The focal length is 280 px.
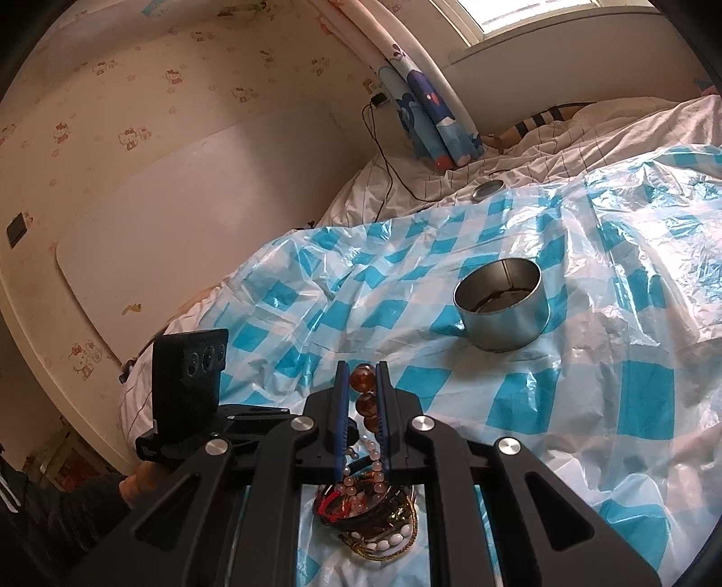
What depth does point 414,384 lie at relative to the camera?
269mm

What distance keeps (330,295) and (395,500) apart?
466 mm

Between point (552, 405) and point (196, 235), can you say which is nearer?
point (552, 405)

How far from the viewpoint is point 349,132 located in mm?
1196

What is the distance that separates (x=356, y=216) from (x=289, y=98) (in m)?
0.81

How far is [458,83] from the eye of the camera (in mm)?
756

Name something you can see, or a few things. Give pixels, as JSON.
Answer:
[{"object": "wallpaper", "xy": [135, 90]}]

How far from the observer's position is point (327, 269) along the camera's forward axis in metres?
0.62

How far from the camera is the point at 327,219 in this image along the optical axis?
86.8 centimetres

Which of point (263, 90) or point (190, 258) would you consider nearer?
point (190, 258)

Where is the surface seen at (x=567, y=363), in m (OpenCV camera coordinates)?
(0.162, 0.048, 0.172)

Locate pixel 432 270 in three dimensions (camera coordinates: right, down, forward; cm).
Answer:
(11.3, -5.1, 43.6)

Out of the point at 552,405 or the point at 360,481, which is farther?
the point at 360,481

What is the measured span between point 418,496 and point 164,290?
0.85 m

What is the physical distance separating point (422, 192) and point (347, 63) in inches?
31.43

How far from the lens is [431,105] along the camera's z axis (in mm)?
726

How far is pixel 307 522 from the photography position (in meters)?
0.17

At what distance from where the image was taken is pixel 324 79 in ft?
3.39
